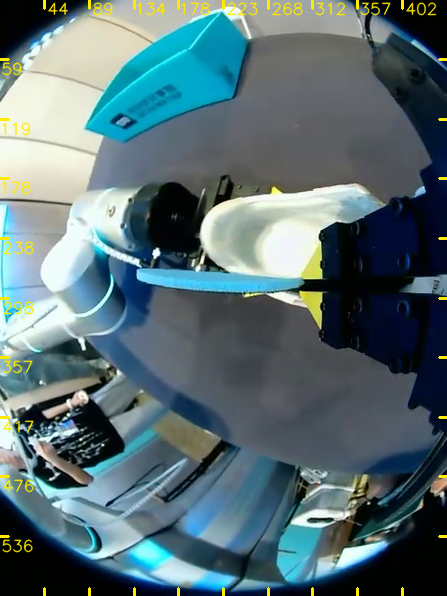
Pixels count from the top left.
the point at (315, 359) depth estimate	0.22 m.
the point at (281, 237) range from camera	0.14 m.
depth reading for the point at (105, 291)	0.26 m.
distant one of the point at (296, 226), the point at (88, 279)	The point at (88, 279).
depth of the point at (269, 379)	0.25 m.
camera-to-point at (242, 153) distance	0.24 m.
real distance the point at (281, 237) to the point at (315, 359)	0.17 m.
